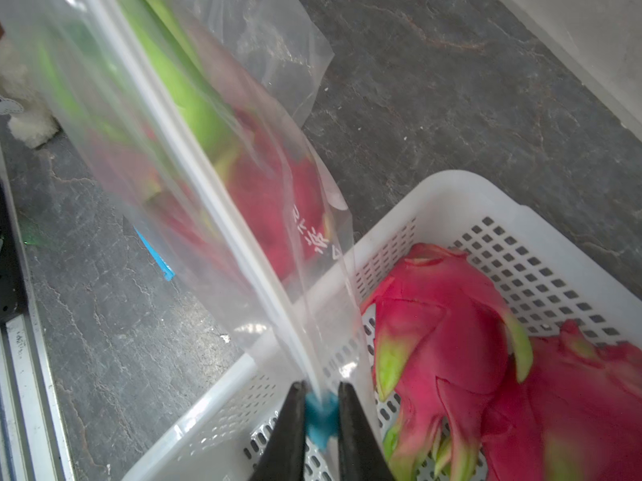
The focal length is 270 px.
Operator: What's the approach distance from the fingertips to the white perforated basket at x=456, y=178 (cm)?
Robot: Still 13.9cm.
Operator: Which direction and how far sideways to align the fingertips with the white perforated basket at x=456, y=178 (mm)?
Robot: Best guess: 96mm right.
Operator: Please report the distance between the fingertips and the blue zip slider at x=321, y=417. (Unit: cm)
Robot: Estimated at 1.2cm.
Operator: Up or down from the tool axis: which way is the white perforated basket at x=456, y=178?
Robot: Shift up.
